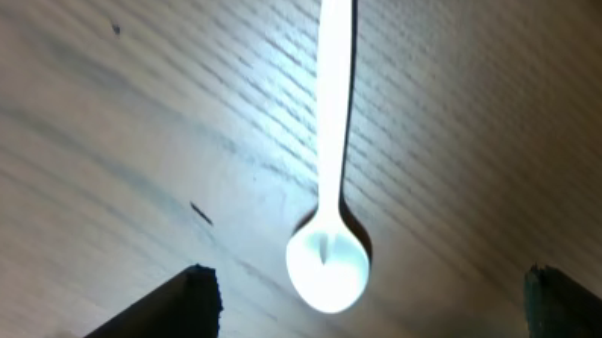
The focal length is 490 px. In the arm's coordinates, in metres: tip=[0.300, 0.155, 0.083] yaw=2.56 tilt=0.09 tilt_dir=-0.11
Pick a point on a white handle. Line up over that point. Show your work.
White handle: pixel (334, 71)
Spot straight below the gripper: (384, 87)
Gap right in the image: about -0.017 m
Gap up in the image: about 0.006 m
Image right, in the arm's axes = (cos(yaw), sin(yaw)) = (cos(2.56), sin(2.56)) = (-0.836, 0.549)
Image up, in the arm's axes = (-sin(yaw), cos(yaw)) = (-0.549, -0.836)
Move = gap right * image right + gap up * image up = -0.017 * (-0.836, 0.549) + 0.006 * (-0.549, -0.836) = (0.011, -0.014) m
New position = tip + move = (0.300, 0.155) + (0.011, -0.014) = (0.311, 0.141) m
Distance to move = sqrt(0.011^2 + (-0.014)^2) = 0.018 m
Lined up already (within 0.02 m)? 0.018 < 0.02, so yes
